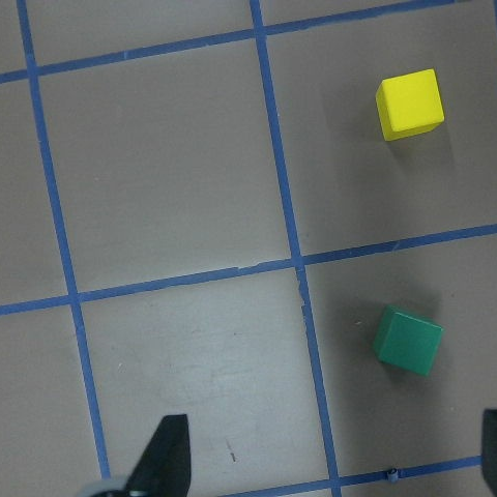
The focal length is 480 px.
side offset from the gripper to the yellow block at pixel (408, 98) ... Right 90 millimeters
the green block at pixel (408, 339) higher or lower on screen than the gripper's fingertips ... Higher
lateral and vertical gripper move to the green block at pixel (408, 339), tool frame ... Right 92 millimeters; down 58 millimeters
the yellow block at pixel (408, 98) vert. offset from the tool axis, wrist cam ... Up 164 millimeters
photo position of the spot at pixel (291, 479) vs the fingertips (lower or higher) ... Lower
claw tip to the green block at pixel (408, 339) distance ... 304 millimeters
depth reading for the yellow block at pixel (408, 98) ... 442 millimeters
